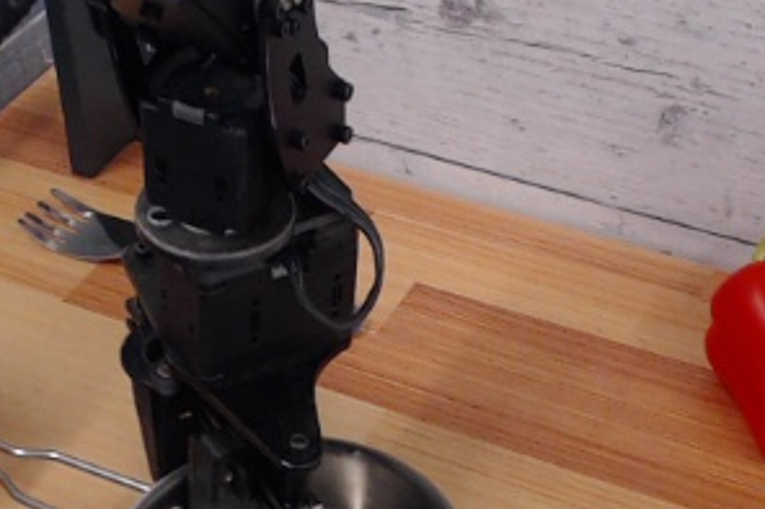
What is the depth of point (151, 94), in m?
0.368
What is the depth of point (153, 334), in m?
0.449
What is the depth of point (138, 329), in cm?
45.1
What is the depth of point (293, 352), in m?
0.425
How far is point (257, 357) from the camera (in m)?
0.419
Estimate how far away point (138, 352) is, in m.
0.447
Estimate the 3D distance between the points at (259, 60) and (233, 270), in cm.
5.2
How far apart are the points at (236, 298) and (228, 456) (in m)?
0.043
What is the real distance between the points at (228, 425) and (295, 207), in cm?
6.5
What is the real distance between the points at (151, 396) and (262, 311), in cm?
6.0
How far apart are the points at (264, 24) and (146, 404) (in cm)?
14.4
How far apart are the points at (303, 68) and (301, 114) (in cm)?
1.1
